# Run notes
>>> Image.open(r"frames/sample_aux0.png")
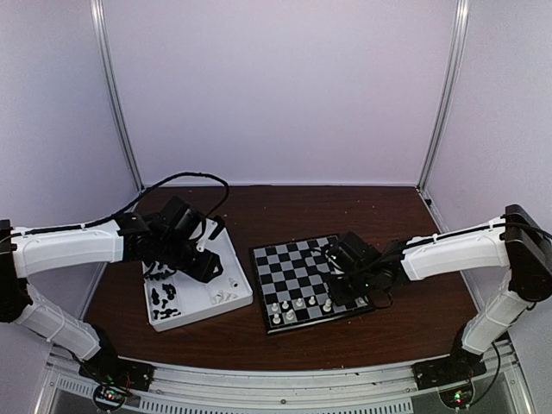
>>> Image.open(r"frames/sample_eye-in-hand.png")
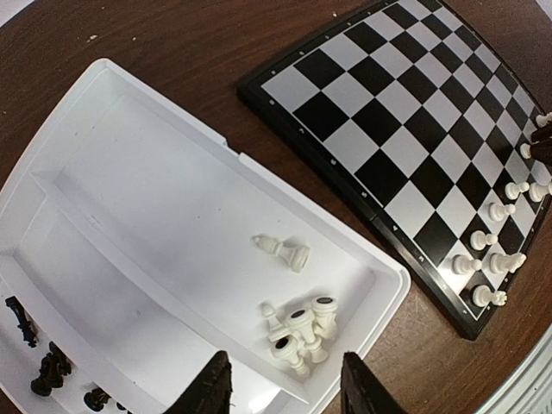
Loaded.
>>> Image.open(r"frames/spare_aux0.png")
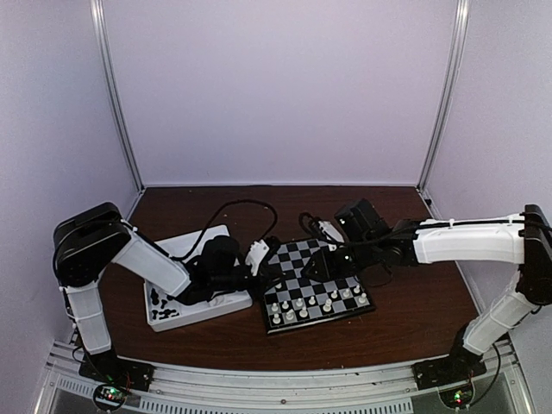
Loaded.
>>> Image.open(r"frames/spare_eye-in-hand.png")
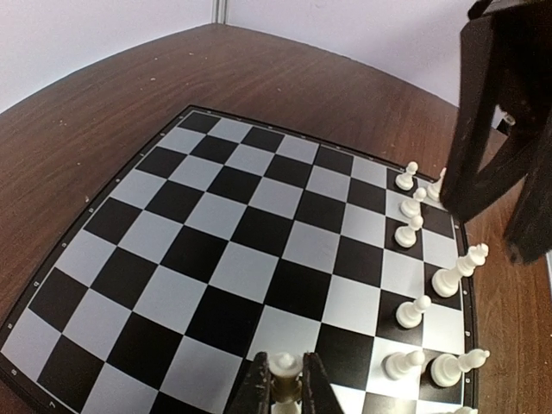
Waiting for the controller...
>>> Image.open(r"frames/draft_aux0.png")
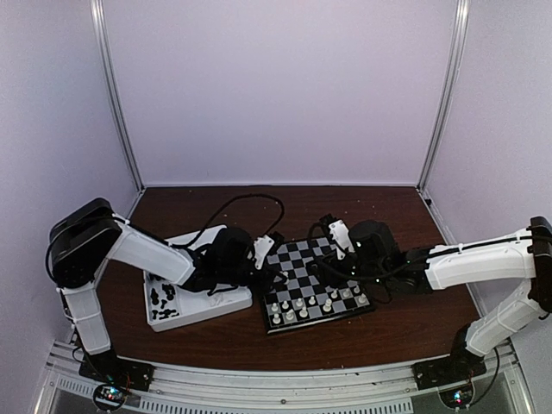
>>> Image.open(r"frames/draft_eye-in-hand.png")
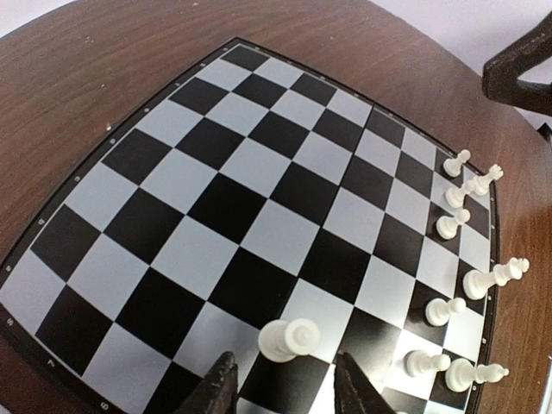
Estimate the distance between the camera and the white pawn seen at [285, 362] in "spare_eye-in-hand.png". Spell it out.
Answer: nine centimetres
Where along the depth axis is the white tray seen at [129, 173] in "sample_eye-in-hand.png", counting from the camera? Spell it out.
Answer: twenty centimetres
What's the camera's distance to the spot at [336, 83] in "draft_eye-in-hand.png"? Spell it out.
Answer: twenty-two centimetres
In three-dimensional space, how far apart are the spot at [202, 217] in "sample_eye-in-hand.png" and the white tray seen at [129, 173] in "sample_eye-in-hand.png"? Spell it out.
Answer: seven centimetres
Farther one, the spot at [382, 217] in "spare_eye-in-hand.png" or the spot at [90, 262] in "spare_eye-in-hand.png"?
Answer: the spot at [382, 217] in "spare_eye-in-hand.png"
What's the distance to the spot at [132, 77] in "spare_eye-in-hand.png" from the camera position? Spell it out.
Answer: thirty-four centimetres
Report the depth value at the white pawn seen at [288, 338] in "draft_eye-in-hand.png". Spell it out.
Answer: nine centimetres
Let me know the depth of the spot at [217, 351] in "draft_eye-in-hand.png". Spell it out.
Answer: eleven centimetres
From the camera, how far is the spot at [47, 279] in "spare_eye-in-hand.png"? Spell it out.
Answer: thirteen centimetres
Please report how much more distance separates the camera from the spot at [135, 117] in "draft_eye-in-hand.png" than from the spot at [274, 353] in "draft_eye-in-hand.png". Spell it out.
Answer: five centimetres
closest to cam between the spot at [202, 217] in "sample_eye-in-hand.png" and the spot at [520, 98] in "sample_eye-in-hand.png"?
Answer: the spot at [202, 217] in "sample_eye-in-hand.png"
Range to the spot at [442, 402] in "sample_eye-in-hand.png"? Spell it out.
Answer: twenty centimetres
